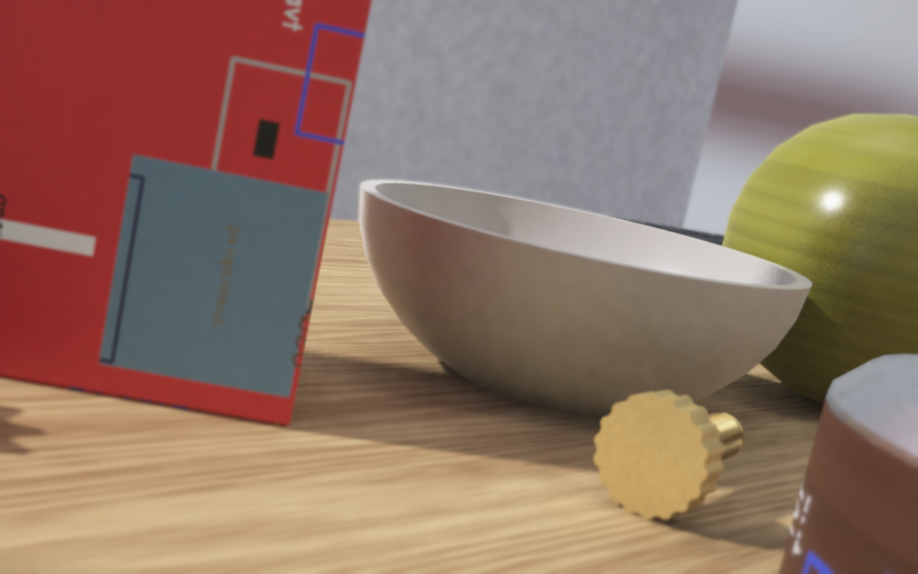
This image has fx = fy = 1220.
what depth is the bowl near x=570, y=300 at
That's 0.212 metres.
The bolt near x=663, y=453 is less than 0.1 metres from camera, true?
No
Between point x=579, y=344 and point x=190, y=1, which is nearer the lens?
Point x=190, y=1, by the look of it.
